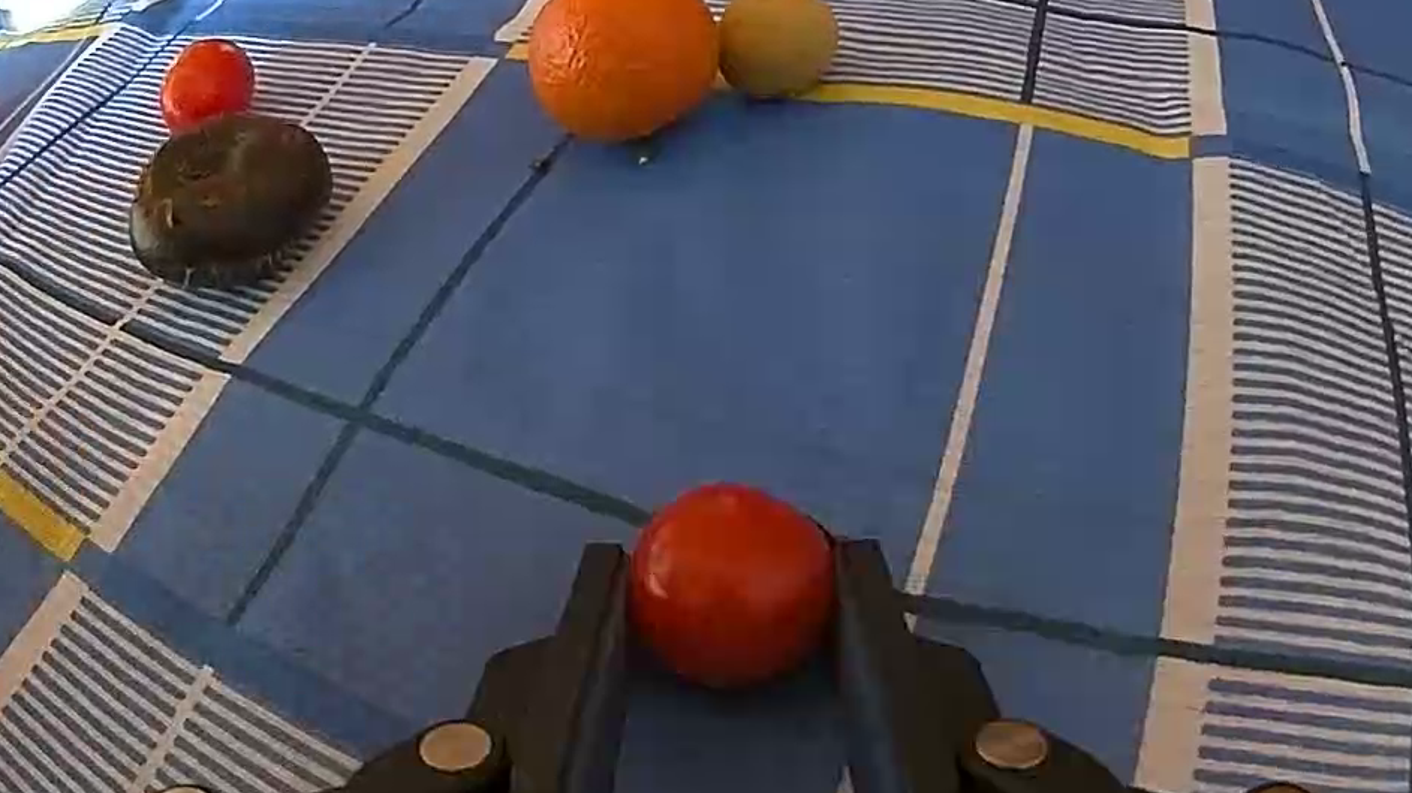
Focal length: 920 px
**width of the small red tomato near (728, 567)?
1: 0.048 metres
2: 0.025 metres
3: 0.091 metres**
2

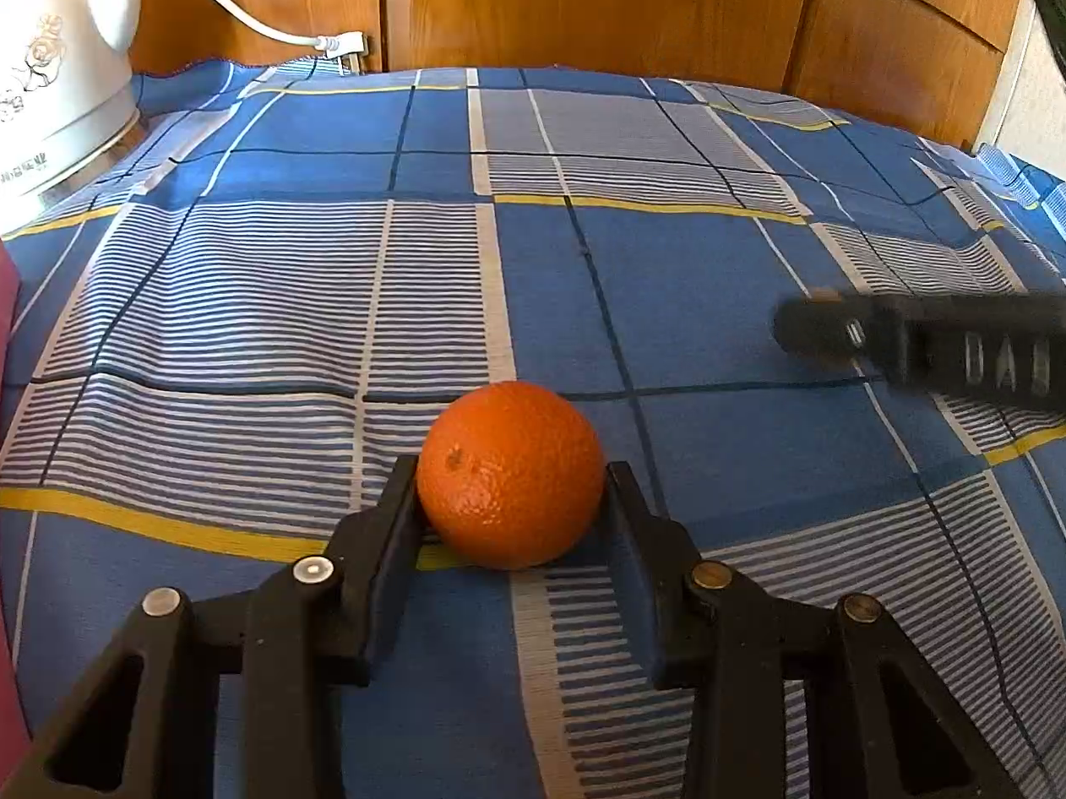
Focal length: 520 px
**width of the orange near (509, 460)?
1: 0.081 metres
2: 0.025 metres
3: 0.037 metres
4: 0.055 metres**
3

